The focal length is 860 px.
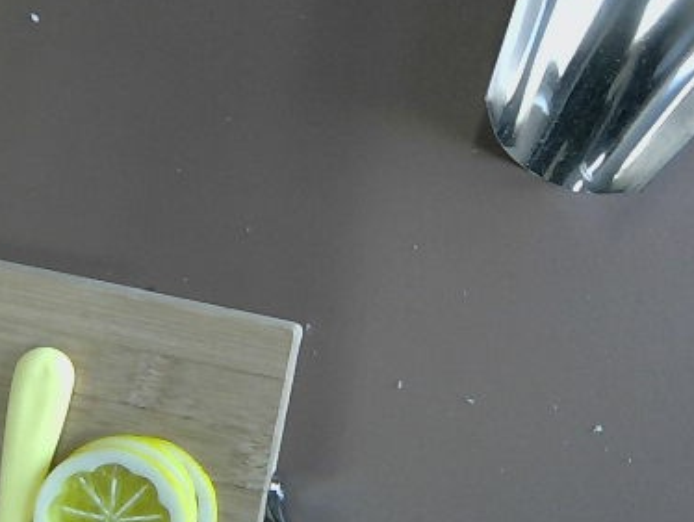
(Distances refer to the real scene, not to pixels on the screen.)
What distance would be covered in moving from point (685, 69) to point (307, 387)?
0.189m

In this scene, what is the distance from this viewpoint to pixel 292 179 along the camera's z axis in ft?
1.133

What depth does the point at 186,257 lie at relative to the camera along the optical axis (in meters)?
0.351

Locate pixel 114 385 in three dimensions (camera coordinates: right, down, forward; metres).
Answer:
(-0.090, 0.048, 0.340)

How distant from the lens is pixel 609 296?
1.105 feet

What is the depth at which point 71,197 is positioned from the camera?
354 millimetres

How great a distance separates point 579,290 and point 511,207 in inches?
1.70

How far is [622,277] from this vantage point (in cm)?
33.6

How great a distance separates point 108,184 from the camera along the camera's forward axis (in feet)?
1.155

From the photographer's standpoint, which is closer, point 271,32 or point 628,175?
point 628,175

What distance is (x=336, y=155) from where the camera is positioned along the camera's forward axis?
34.3cm

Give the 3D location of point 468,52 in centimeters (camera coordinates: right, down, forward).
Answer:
(4.8, -8.2, 33.6)

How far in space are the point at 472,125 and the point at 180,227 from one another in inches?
4.88

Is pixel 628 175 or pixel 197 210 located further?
pixel 197 210

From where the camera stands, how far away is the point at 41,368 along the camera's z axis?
0.332m

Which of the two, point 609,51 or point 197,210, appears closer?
point 609,51

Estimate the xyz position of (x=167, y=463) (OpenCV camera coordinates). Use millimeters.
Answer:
(-67, 76, 328)

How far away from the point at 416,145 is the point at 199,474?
0.502 ft

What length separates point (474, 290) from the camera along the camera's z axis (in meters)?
0.341

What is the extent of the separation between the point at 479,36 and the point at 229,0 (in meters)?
0.101

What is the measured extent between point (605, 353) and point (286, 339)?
127mm
